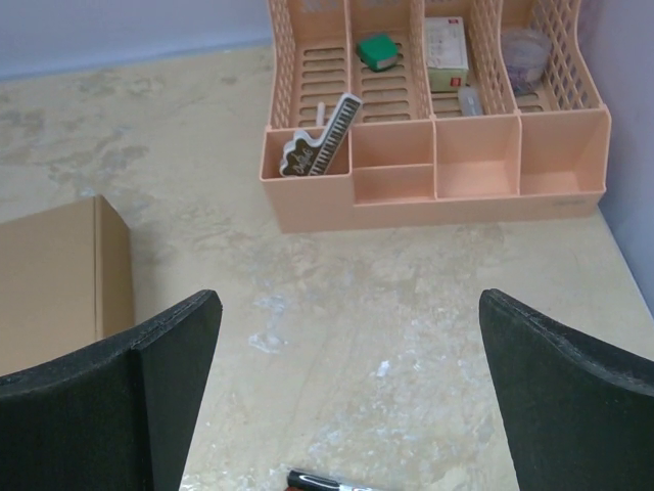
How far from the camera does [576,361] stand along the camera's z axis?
0.08 m

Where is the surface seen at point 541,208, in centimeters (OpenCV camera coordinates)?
(21.4, -3.7, 43.1)

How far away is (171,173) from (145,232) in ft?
0.28

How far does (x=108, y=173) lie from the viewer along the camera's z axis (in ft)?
1.84

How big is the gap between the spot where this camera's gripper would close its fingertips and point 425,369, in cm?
26.7

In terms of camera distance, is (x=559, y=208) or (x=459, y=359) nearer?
(x=459, y=359)

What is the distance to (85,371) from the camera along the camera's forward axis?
0.08m

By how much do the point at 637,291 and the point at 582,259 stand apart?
5.5 centimetres

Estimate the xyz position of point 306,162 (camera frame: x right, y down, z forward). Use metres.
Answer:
(-0.019, -0.080, 0.432)

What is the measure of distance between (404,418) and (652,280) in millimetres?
273

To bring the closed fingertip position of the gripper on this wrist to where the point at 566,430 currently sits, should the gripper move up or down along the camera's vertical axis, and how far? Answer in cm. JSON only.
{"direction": "down", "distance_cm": 2.0}

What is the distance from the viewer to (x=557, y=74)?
19.21 inches

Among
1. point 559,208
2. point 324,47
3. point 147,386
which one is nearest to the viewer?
point 147,386

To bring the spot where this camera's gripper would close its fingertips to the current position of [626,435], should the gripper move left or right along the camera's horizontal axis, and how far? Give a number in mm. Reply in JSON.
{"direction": "right", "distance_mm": 40}

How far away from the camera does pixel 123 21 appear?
2.160ft

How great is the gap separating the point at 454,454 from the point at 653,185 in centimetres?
30.6

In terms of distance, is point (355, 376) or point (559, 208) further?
point (559, 208)

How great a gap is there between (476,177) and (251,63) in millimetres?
373

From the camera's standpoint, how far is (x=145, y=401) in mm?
98

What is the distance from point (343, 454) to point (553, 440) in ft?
0.98

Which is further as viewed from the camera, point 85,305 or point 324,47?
point 324,47

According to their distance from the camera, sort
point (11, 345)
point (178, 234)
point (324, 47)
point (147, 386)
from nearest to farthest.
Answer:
point (147, 386)
point (11, 345)
point (178, 234)
point (324, 47)

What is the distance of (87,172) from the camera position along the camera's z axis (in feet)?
1.85

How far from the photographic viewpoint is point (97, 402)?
0.08 metres

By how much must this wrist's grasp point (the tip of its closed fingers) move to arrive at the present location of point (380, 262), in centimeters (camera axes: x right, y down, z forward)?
(4.8, -0.1, 29.9)

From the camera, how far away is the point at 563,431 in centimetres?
8.7

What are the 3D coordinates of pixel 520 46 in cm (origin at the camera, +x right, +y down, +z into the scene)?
(22.6, -23.2, 50.5)
